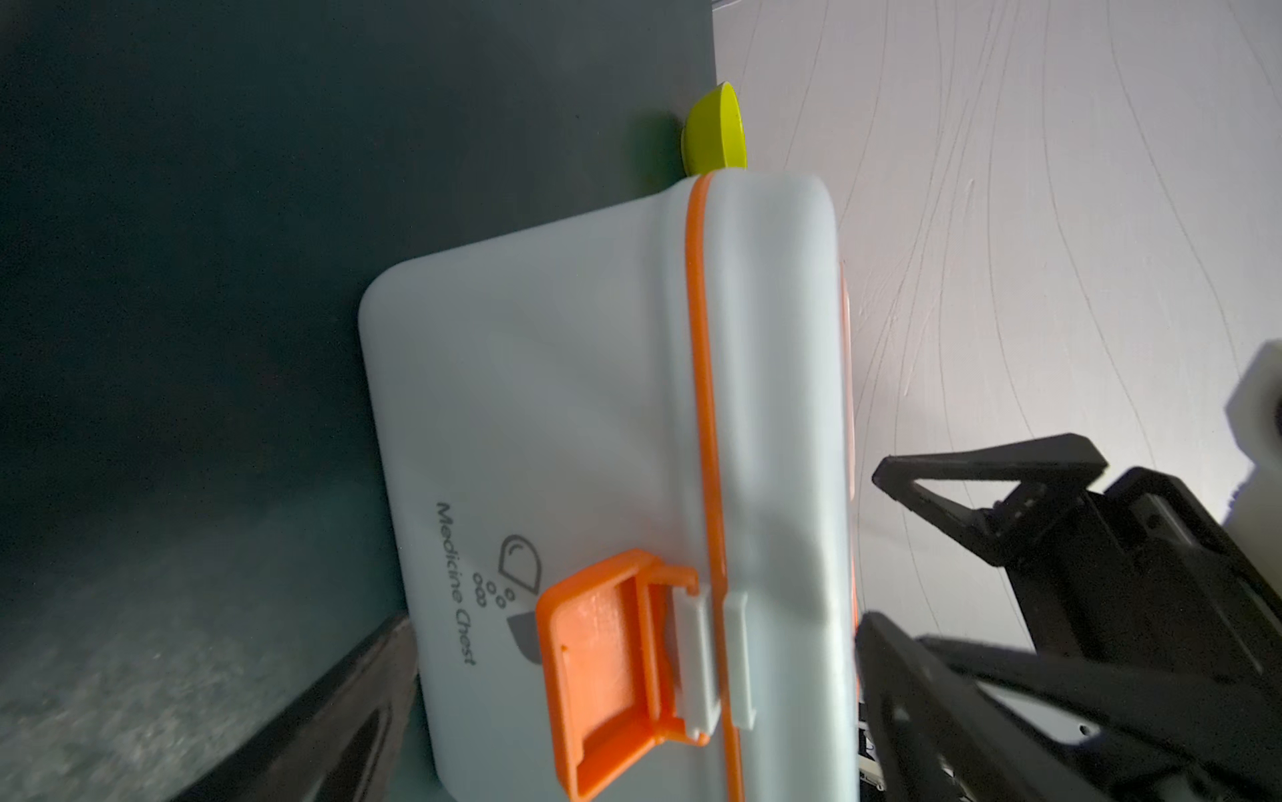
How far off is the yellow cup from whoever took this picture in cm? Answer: Approximately 44.8 cm.
